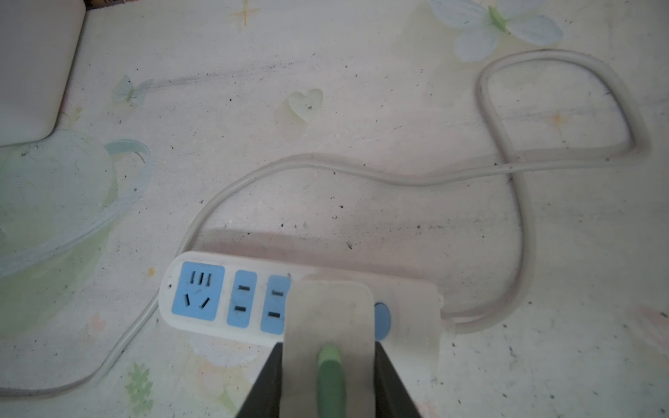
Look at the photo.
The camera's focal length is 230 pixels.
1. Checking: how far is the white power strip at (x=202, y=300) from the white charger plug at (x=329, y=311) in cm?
about 11.7 cm
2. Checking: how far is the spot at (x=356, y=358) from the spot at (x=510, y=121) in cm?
about 22.0 cm
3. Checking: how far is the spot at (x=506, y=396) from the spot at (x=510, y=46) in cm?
about 26.8 cm
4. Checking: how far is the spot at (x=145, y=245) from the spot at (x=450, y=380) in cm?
about 26.7 cm
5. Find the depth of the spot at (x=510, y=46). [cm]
about 21.4 cm
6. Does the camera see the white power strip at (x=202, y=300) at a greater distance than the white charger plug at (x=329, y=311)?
yes
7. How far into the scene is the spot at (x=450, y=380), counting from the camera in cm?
about 15.9 cm
